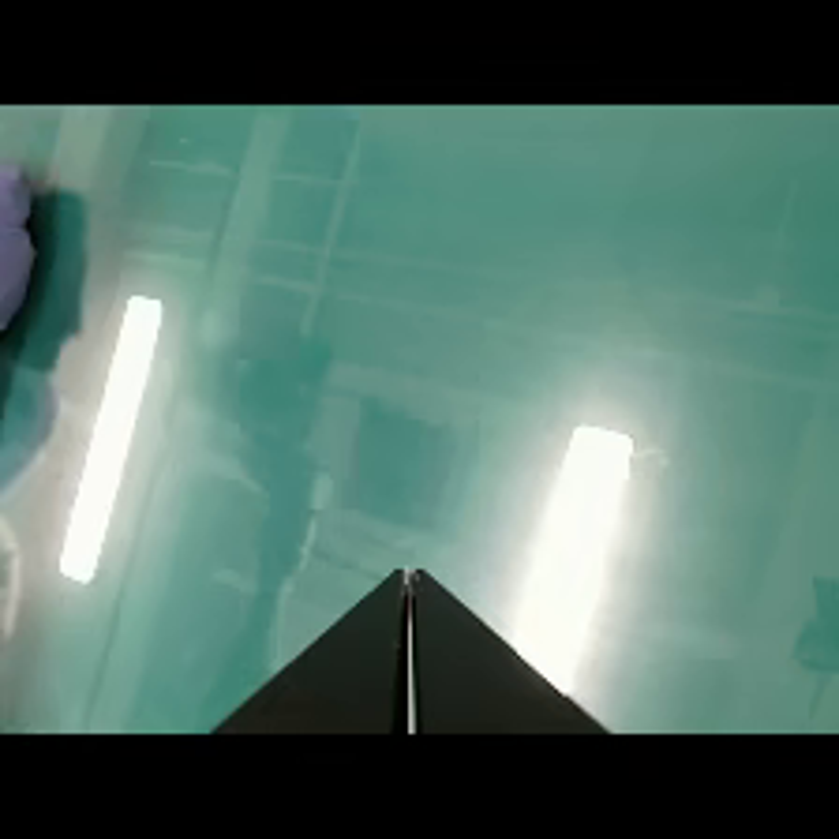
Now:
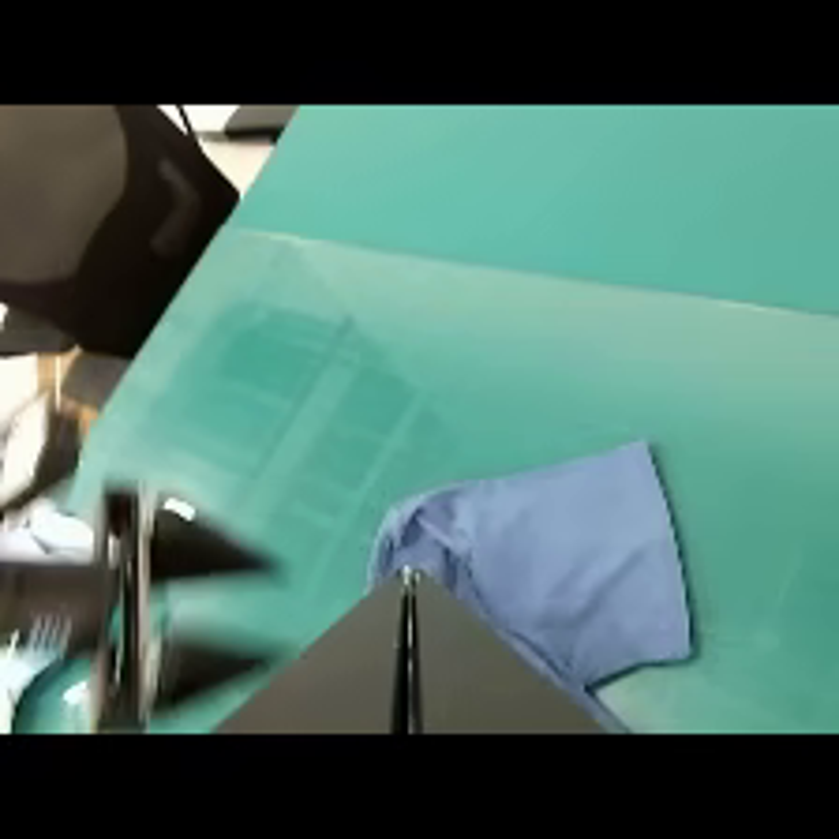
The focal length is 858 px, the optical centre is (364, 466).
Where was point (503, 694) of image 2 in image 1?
on the gripper
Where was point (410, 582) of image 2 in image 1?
on the gripper
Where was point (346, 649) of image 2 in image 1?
on the gripper
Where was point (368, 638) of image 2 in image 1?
on the gripper
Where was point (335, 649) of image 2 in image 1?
on the gripper
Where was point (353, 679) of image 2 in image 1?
on the gripper
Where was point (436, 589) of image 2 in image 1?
on the gripper
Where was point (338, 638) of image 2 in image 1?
on the gripper
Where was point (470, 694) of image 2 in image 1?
on the gripper
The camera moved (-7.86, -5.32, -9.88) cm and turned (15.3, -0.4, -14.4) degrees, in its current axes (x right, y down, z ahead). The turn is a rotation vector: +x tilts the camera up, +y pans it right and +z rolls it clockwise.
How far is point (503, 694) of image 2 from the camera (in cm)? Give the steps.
Match in image 1: it moves with the camera, so can't triangulate
Depth by eye ≈ 11.2 cm
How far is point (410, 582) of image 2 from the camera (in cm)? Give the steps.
Match in image 1: it moves with the camera, so can't triangulate
Depth by eye ≈ 16.0 cm
